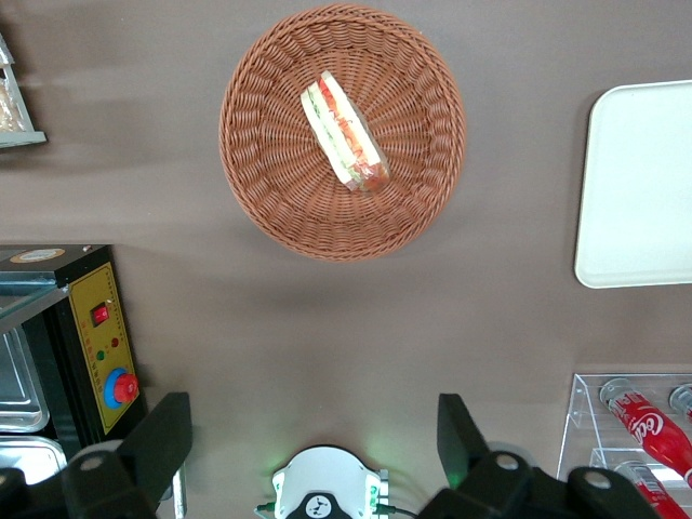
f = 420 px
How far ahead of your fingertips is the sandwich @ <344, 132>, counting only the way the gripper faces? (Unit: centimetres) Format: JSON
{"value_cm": 31.4}
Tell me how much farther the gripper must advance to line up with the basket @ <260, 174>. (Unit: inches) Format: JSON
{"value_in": 16.1}
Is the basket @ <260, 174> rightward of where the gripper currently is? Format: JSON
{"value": false}
